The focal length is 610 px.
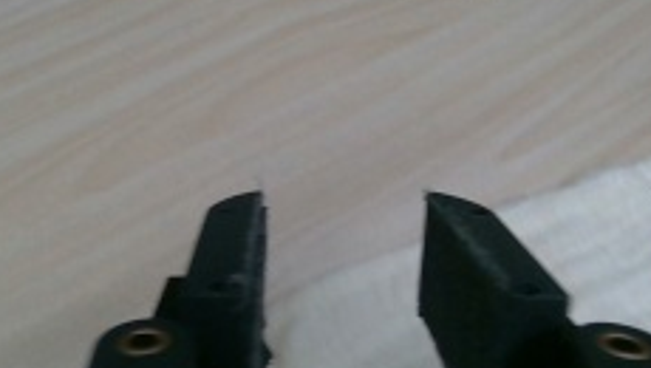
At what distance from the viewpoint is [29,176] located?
0.639ft

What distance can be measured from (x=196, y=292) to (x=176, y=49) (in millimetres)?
173

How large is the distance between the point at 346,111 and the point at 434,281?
0.123 meters

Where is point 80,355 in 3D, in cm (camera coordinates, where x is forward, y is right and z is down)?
(16.1, -6.6, 4.7)

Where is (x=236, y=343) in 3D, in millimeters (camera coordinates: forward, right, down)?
(76, -11, 20)

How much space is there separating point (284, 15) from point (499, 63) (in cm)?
8.5

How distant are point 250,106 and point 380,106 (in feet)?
0.150

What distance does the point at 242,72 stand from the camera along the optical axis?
0.741ft

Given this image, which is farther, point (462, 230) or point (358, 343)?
point (358, 343)

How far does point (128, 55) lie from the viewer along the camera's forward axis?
229mm

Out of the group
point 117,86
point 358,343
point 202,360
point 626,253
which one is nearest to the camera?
point 202,360

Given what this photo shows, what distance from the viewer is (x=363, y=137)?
21.0 cm

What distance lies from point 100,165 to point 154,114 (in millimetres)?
27

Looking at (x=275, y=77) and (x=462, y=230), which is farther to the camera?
(x=275, y=77)

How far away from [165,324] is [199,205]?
0.121 metres

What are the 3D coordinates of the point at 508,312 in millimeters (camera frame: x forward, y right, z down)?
(75, 22, 16)

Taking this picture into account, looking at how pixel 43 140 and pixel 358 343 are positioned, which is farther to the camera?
pixel 43 140

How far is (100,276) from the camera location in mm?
175

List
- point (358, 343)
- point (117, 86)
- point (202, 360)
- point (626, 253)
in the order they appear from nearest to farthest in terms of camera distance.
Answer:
point (202, 360) < point (358, 343) < point (626, 253) < point (117, 86)

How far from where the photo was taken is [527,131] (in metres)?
0.214

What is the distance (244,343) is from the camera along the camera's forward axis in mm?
77

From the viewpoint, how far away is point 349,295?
0.175m

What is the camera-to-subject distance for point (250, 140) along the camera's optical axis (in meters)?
0.207
